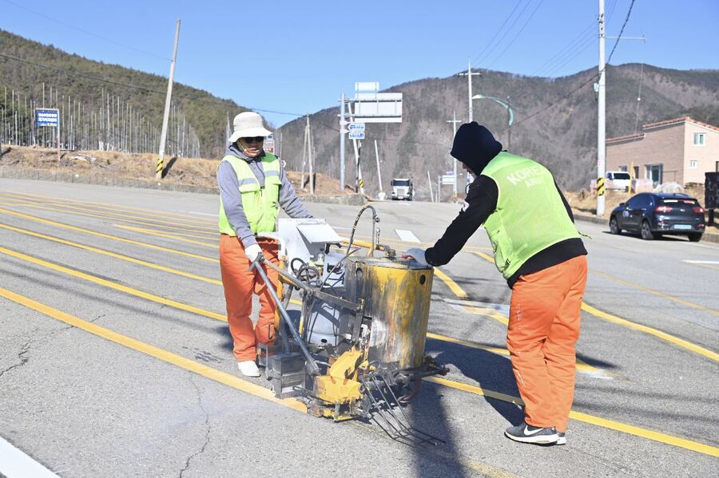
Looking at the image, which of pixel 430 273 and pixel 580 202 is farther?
pixel 580 202

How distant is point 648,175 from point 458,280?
5064cm

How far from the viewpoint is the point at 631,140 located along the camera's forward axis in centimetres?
5916

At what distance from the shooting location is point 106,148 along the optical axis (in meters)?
57.6

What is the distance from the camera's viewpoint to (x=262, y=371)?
5.55 meters

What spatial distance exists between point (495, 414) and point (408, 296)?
1.06 metres

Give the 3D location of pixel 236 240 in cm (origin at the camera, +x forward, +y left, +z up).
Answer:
(536, 92, -1)

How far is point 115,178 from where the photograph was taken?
120ft

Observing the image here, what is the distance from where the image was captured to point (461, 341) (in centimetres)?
692

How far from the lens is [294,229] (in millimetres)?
5246

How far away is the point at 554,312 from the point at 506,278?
0.38 metres

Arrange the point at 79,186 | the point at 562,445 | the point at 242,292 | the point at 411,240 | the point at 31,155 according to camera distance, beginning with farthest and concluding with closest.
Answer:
the point at 31,155 → the point at 79,186 → the point at 411,240 → the point at 242,292 → the point at 562,445

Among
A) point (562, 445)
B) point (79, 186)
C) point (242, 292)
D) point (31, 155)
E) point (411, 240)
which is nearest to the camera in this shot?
point (562, 445)

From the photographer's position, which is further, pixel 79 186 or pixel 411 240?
pixel 79 186

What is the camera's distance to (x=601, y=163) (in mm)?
32875

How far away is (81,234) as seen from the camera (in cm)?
1343

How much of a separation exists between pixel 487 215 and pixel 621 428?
1645 mm

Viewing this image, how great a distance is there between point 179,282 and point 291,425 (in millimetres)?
5307

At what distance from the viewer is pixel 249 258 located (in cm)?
509

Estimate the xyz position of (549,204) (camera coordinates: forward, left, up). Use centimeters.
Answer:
(426, -113, 20)

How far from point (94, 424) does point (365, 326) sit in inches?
67.8

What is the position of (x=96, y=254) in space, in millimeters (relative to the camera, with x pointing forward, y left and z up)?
(11172, 4094, -236)

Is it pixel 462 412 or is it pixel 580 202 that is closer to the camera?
pixel 462 412
